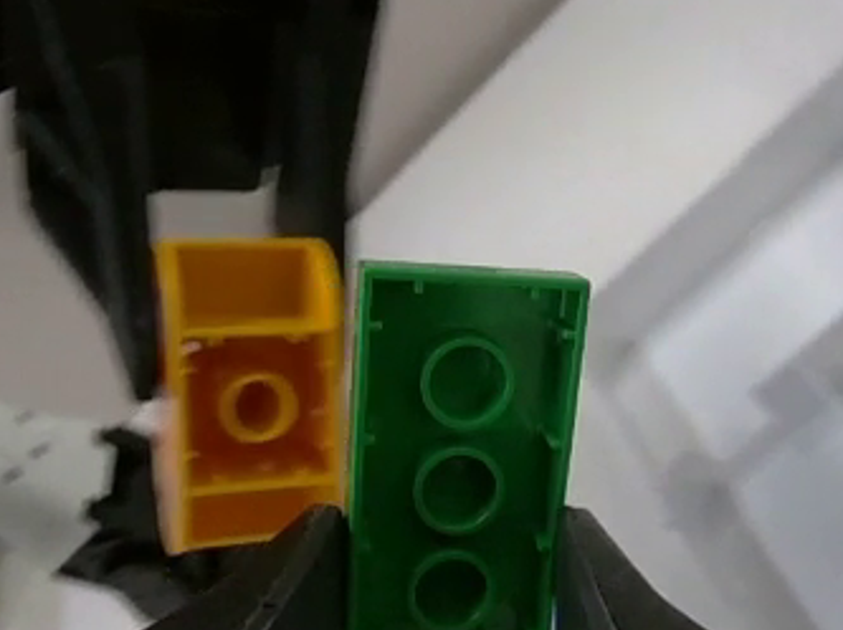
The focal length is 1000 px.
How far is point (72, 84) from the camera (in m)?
0.20
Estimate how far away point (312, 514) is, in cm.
13.8
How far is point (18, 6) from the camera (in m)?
0.21
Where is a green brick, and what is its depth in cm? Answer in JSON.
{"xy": [469, 360], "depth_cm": 14.1}
